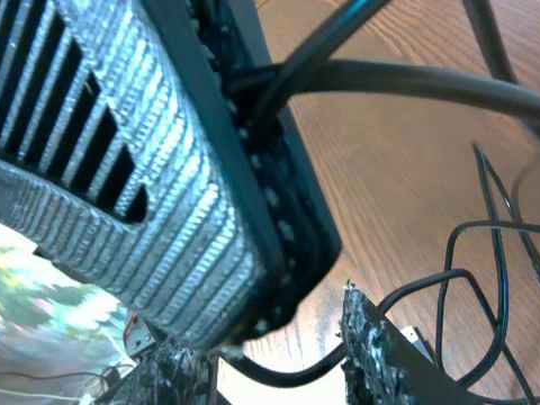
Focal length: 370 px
Q1. How far apart, point to point, are point (398, 117) and point (459, 307)? Report lengths in inches. Leave out the unit.
A1. 8.8

Q2. I want to know how far point (1, 153) is from point (466, 266). Report lengths in inches. Leave out the unit.
A2. 12.4

Q3. Point (459, 307) and point (522, 63): which of them is farther from the lens?
A3. point (522, 63)

Q4. Estimate the distance between the camera and point (332, 379). Report lengths in inches. Leave out the unit.
A4. 11.9

Q5. Of point (513, 17) and point (1, 153), which sits deeper in the scene?
A5. point (513, 17)

Q6. Is point (466, 266) at a shallower depth than point (398, 117)? Reply YES or NO.
A6. YES

Q7. Length of the straight line joining point (332, 379) and point (513, 17)? Report lengths in inches. Leave out the unit.
A7. 16.8

